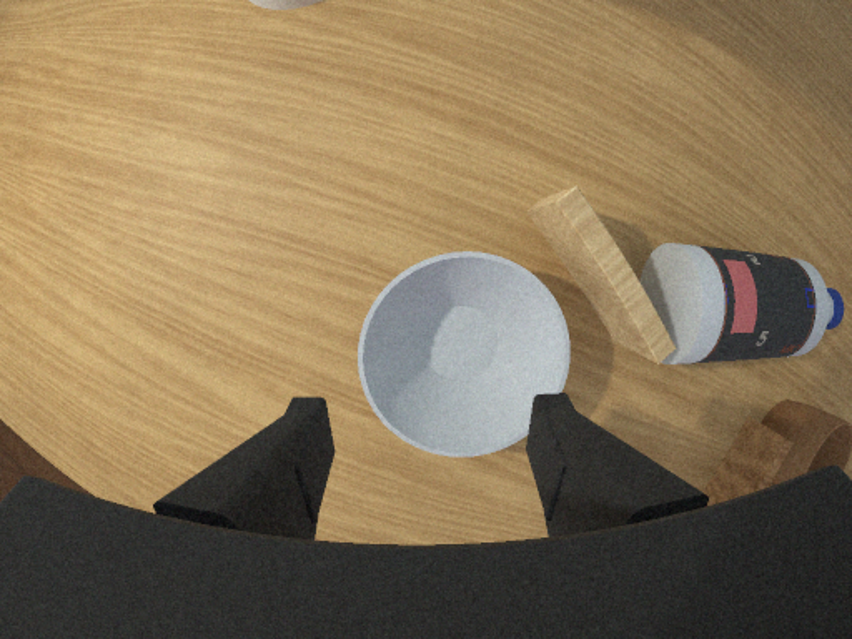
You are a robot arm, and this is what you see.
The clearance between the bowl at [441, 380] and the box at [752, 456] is 18 centimeters.
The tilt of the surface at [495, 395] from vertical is 42°.
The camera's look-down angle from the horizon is 79°.
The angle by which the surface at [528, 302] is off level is 53°.
